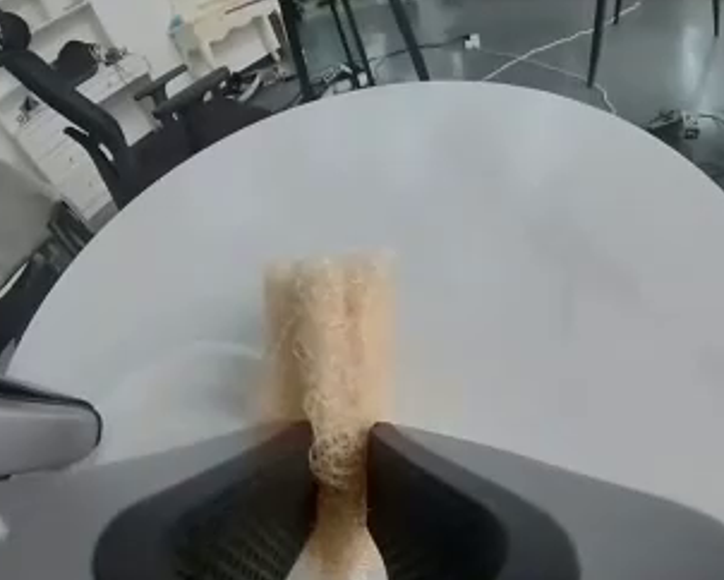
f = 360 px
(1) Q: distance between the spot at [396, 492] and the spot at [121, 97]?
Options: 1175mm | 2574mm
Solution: 2574mm
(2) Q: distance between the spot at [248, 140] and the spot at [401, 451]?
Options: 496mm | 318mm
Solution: 318mm
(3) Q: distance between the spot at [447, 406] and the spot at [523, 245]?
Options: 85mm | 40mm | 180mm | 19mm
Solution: 85mm
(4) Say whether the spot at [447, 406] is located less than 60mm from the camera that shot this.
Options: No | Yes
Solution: No
